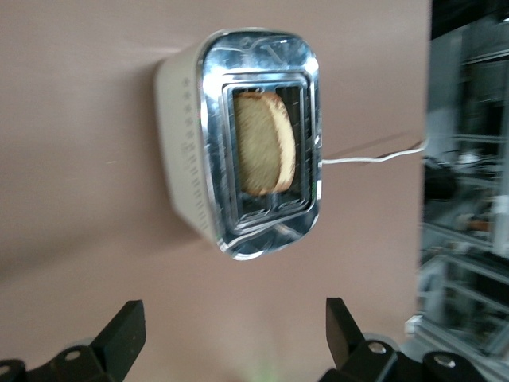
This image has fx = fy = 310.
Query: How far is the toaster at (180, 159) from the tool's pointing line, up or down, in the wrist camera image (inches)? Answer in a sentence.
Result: Viewed through the wrist-mounted camera, the toaster at (180, 159) is displaced vertically from the gripper's boresight by 2.9 inches up.
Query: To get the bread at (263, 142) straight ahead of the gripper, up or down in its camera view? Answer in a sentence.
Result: In the gripper's camera frame, the direction toward the bread at (263, 142) is up.
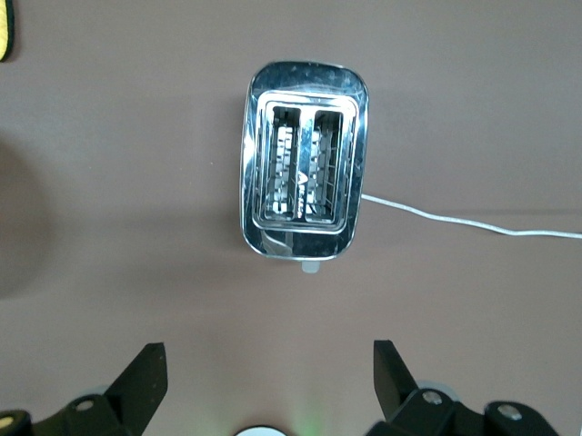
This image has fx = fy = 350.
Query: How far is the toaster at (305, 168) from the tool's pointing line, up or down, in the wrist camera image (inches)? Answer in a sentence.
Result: Viewed through the wrist-mounted camera, the toaster at (305, 168) is displaced vertically from the gripper's boresight by 3.6 inches up.
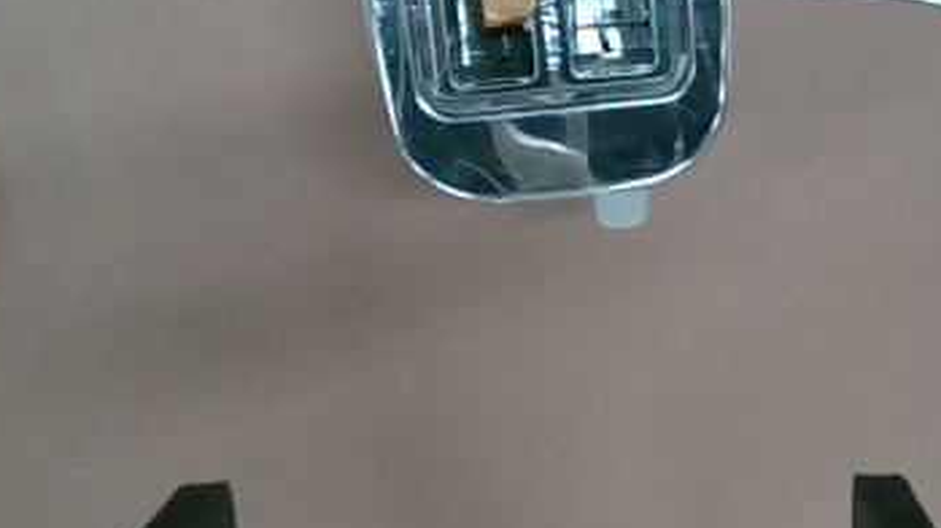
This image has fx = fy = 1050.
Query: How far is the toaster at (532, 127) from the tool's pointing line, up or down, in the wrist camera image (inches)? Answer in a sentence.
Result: Viewed through the wrist-mounted camera, the toaster at (532, 127) is displaced vertically from the gripper's boresight by 0.8 inches up.
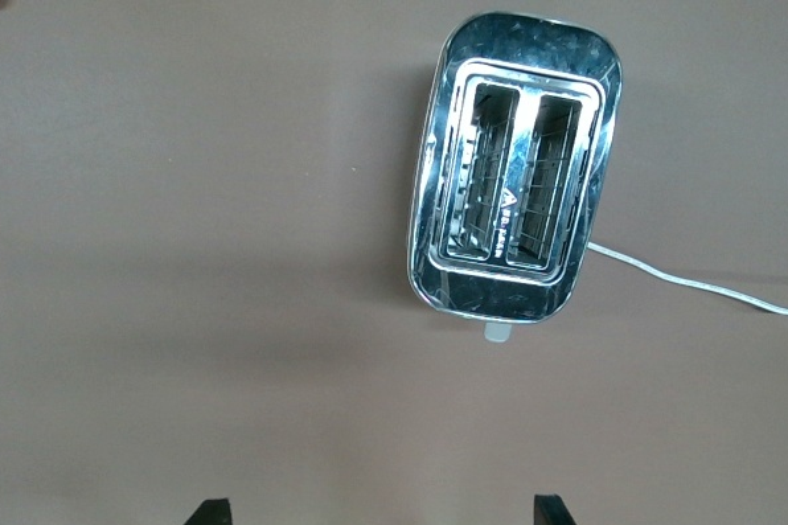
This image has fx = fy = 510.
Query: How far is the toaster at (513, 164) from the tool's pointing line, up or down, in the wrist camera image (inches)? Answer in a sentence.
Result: Viewed through the wrist-mounted camera, the toaster at (513, 164) is displaced vertically from the gripper's boresight by 6.1 inches up.
